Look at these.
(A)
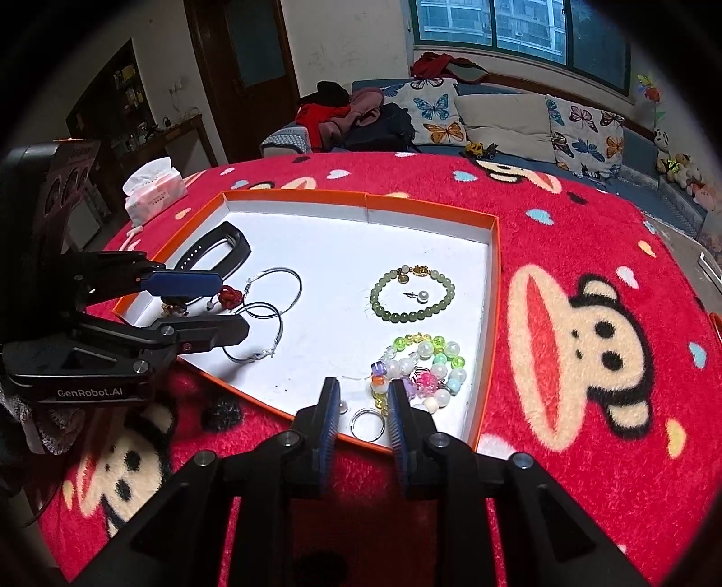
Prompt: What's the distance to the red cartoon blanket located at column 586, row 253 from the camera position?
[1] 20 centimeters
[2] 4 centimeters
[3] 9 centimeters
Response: 1

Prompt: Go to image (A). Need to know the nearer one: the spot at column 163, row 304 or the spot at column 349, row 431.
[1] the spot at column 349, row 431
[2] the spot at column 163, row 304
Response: 1

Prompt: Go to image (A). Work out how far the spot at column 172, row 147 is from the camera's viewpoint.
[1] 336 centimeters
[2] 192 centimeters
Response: 2

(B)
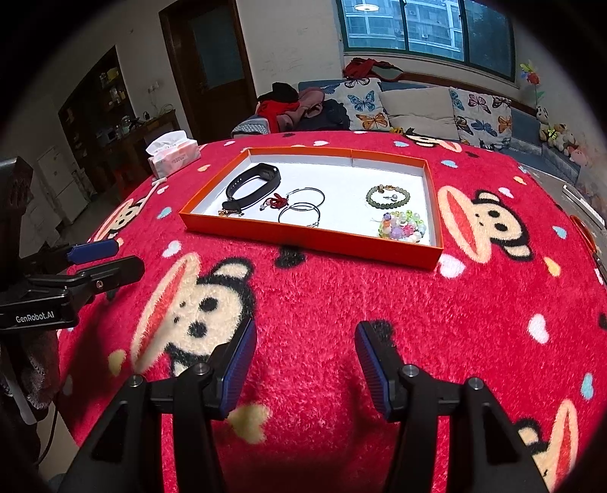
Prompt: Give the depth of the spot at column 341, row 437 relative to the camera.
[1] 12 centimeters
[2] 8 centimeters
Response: 1

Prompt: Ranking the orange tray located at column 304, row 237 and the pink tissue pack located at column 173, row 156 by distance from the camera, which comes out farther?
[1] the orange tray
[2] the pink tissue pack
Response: 2

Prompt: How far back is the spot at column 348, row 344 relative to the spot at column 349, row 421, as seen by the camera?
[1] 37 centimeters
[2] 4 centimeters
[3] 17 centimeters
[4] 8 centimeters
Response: 2

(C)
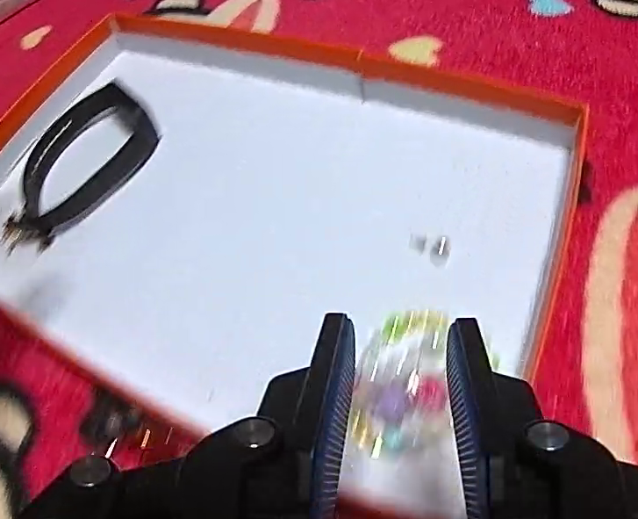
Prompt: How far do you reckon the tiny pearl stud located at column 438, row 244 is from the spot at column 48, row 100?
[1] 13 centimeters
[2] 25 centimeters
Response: 2

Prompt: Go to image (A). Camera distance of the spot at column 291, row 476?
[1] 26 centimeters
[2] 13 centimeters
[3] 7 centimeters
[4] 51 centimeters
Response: 3

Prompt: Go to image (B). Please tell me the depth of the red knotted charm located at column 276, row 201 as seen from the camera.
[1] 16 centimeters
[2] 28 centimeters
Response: 2

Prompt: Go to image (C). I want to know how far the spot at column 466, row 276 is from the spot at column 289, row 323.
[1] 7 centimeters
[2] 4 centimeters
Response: 1

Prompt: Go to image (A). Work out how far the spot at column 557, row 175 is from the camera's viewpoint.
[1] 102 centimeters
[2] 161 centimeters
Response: 1

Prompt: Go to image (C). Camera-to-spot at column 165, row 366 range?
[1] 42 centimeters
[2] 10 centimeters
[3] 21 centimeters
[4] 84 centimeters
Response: 3

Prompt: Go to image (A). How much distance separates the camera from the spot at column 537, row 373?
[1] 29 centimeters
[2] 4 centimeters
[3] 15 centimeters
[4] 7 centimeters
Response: 3

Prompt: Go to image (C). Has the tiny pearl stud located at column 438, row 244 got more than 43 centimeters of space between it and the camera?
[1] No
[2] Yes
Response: 1

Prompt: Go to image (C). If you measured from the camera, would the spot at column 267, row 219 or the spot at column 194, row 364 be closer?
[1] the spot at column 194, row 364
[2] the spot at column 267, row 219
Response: 1

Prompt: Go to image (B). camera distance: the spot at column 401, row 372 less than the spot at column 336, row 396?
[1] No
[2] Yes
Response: 2

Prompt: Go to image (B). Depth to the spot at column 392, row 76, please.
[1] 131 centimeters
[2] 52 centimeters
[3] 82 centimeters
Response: 1

